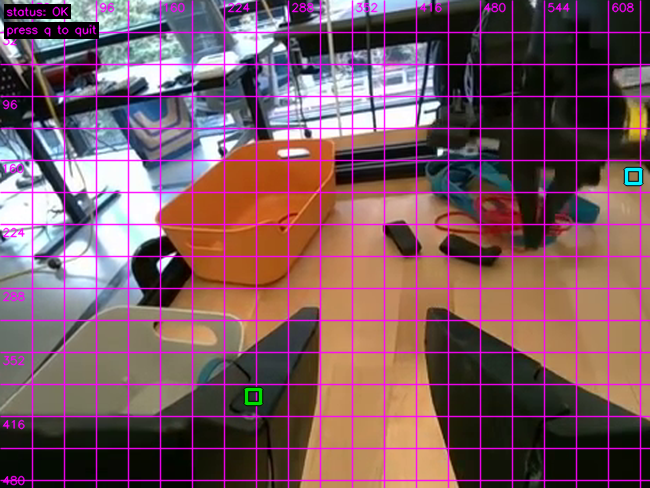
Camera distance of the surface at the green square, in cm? 6.3
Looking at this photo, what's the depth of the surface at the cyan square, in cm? 47.2
